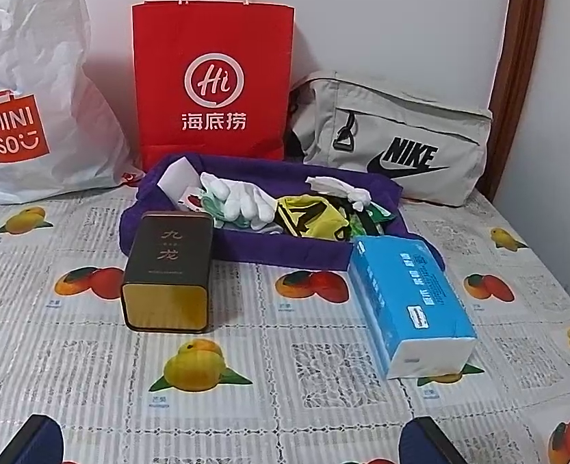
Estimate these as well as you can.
The scene depth at the surface at column 226, row 266 is 48.0cm.
The scene depth at the surface at column 287, row 291 is 45.9cm.
From where the picture was taken, the surface at column 208, row 77 is about 58.1cm away.
Of the surface at column 242, row 188 and the surface at column 252, row 407, the more distant from the viewpoint is the surface at column 242, row 188.
The z-distance from the camera to the surface at column 425, row 35 is 73.4cm.
The direct distance between the surface at column 226, row 266 and the surface at column 252, row 407 works out to 19.0cm.
